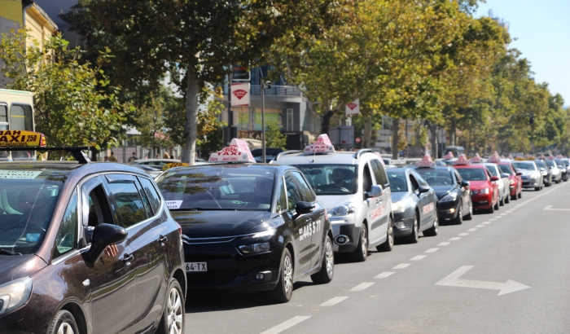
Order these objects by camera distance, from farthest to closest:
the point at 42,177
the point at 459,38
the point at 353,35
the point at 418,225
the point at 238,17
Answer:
1. the point at 459,38
2. the point at 353,35
3. the point at 238,17
4. the point at 418,225
5. the point at 42,177

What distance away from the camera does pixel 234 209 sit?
1031 centimetres

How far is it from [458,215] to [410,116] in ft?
92.1

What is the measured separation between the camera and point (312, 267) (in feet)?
36.6

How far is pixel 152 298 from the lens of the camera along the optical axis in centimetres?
665

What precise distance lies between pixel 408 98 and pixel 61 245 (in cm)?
3886

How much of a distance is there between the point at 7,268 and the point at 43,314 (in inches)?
11.6

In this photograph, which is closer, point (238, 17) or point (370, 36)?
point (238, 17)

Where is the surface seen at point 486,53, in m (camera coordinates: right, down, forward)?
(12.27, -6.91, 57.53)

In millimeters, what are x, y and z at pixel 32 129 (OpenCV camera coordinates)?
(-5020, -738, 18828)

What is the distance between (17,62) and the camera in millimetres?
25906

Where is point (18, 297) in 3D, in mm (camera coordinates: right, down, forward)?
(-1318, 646, 4672)

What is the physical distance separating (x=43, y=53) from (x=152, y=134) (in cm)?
3333

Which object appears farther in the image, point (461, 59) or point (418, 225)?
point (461, 59)

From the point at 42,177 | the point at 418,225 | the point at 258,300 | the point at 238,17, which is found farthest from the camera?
the point at 238,17

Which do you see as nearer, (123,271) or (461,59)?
(123,271)

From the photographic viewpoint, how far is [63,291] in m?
5.09

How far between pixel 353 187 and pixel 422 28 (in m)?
27.7

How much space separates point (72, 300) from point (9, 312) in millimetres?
623

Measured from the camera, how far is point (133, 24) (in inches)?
986

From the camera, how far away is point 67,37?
174 feet

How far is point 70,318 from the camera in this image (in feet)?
16.9

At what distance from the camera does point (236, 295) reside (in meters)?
10.7
